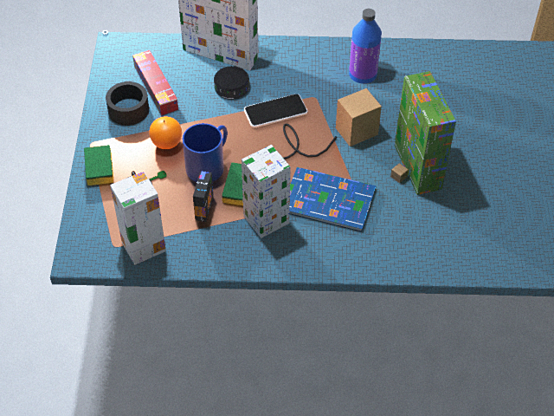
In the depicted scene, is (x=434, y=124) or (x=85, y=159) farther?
(x=85, y=159)

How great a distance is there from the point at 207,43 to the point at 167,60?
0.112m

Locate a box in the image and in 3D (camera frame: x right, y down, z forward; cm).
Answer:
(424,132), at (30.9, -15.8, 210.9)

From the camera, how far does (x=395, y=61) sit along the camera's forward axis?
8.239ft

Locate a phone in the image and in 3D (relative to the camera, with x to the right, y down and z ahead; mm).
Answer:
[275,110], at (-3, -231, 2395)

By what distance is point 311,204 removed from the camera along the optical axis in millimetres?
2218

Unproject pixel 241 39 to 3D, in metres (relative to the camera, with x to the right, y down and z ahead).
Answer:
(-0.086, -0.403, 2.417)

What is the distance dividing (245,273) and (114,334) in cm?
87.2

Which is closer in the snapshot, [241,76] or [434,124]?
[434,124]

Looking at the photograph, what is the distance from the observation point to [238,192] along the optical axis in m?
2.220

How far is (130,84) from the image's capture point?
2.392 meters

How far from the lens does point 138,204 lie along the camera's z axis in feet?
6.528

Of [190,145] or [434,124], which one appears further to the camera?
[190,145]

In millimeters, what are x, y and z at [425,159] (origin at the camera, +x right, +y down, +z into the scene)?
(317, -104, 2154)

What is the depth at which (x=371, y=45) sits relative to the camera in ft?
7.760

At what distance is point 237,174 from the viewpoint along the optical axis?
7.388 feet

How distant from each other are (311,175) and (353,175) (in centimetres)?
9.8

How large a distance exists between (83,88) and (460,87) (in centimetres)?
149.9

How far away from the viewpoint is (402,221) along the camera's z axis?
220.6 cm
